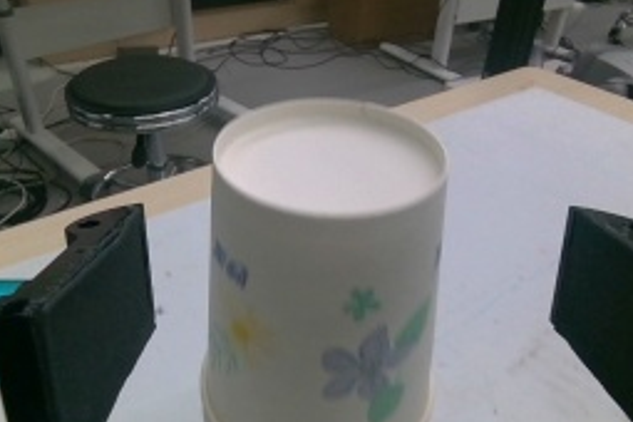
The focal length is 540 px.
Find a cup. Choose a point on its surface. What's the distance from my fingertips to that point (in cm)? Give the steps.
Where the fingertips would meet: pixel (351, 266), depth ≈ 11.4 cm
Cup: pixel (328, 165), depth ≈ 11.4 cm
Forward = object depth − fingertip depth = 11.4 − 11.4 = 0.0 cm
Right of the fingertips ≈ -0.5 cm
Down from the fingertips ≈ -2.1 cm
Distance = √(forward² + right² + down²) = √(0.0² + (-0.5)² + (-2.1)²) = 2.2 cm
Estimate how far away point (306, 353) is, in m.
0.119
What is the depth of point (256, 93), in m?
2.155
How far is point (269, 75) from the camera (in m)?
2.300
